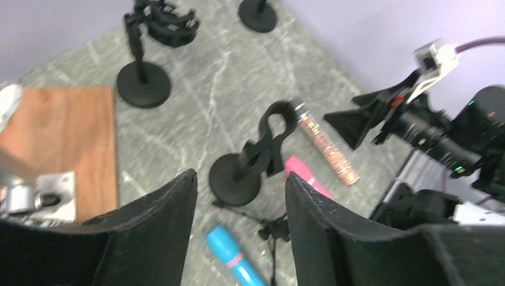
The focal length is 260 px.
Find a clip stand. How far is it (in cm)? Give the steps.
Pixel: (256, 12)
Endpoints: (239, 16), (276, 16)
Size in pixels = 276 − 239 = 37 px
True size ≈ 10.2 cm
Distance from the camera = focal length × true size / size in pixels = 260 × 10.2 / 37 = 71.7 cm
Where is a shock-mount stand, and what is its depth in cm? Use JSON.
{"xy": [144, 86], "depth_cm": 52.6}
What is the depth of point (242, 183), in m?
0.51
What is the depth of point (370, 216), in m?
0.59
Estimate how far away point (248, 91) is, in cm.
61.0
